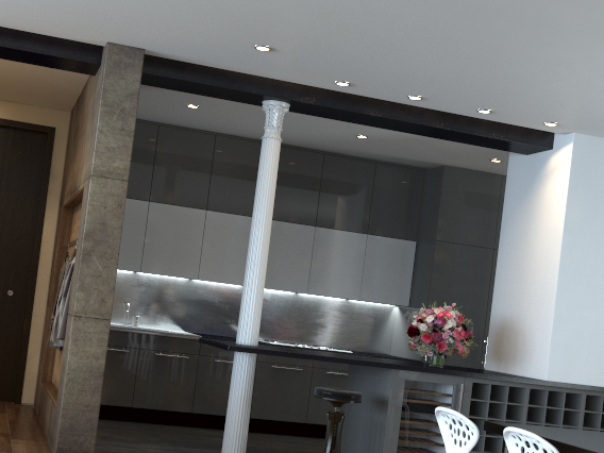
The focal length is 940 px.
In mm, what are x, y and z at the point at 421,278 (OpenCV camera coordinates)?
(1282, 560, 10233)

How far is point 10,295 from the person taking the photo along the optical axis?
9.32 m

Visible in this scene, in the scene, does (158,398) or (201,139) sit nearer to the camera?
(158,398)

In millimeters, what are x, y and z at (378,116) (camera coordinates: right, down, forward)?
(608, -884, 7746)

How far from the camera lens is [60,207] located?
929 cm

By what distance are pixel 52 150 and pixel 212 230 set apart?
1.80 m

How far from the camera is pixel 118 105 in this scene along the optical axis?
6772mm

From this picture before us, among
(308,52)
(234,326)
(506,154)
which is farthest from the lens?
(234,326)

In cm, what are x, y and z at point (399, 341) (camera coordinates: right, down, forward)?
(108, 129, 1051)

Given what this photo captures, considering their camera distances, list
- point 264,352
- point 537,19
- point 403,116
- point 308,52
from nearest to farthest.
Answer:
point 537,19 → point 308,52 → point 264,352 → point 403,116

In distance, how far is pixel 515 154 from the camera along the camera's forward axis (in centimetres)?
883

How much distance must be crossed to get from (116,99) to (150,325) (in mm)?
3622

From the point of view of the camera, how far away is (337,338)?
10.5m

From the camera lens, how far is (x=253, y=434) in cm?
922

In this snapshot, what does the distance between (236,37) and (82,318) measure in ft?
7.30

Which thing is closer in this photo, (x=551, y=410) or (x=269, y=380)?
(x=551, y=410)

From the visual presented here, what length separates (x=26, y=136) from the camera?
31.0 ft

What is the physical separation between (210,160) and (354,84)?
2.88 meters

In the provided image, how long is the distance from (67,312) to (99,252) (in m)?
0.79

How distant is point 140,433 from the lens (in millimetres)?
8298

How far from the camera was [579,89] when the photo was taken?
670 centimetres

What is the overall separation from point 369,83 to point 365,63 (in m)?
0.54

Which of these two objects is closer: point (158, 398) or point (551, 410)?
point (551, 410)
